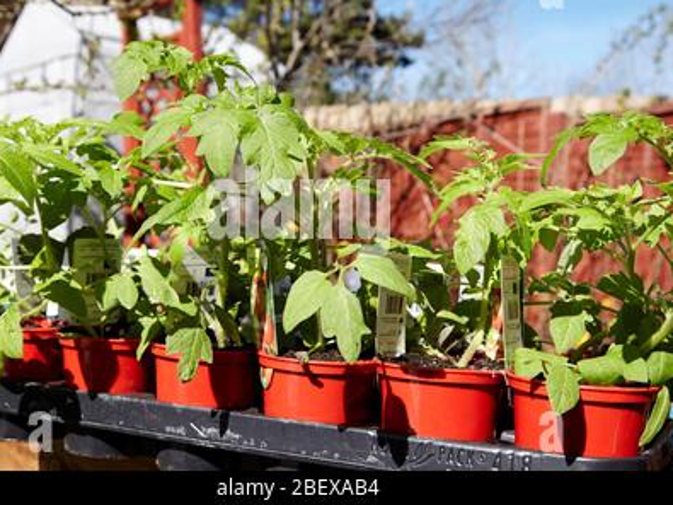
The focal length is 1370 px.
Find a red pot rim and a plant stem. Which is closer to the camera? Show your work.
Red pot rim: pixel (586, 391), depth ≈ 85.6 cm
Plant stem: pixel (316, 251), depth ≈ 97.5 cm
Depths: 85.6 < 97.5
Closer: red pot rim
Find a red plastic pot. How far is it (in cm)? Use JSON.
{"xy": [583, 422], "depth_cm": 85.5}
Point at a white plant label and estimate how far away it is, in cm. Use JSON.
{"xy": [511, 309], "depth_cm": 91.4}
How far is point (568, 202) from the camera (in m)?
0.871
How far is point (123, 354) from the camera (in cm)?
104.4
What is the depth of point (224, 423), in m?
0.963
